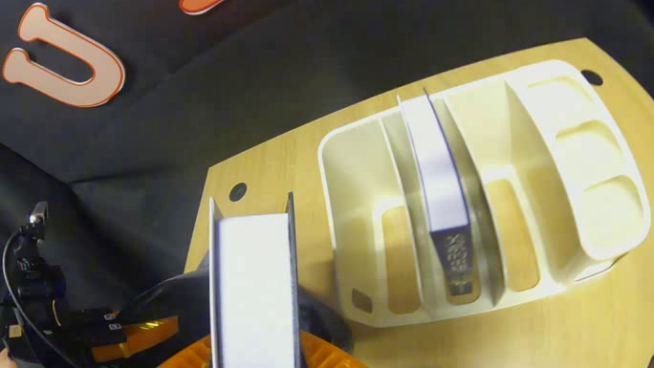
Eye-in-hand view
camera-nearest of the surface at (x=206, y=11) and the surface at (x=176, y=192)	the surface at (x=206, y=11)
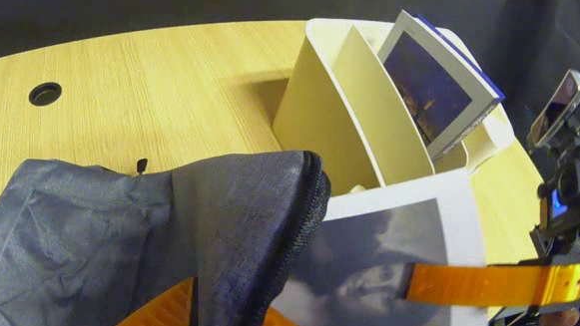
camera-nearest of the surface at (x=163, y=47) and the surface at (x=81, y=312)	the surface at (x=81, y=312)
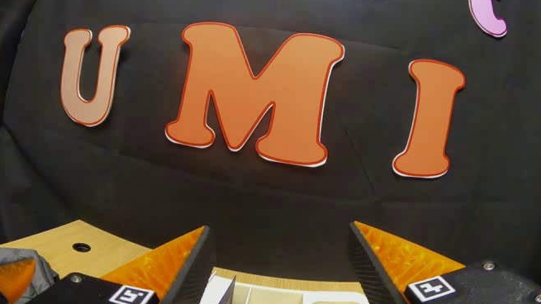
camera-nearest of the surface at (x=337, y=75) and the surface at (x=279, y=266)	the surface at (x=337, y=75)
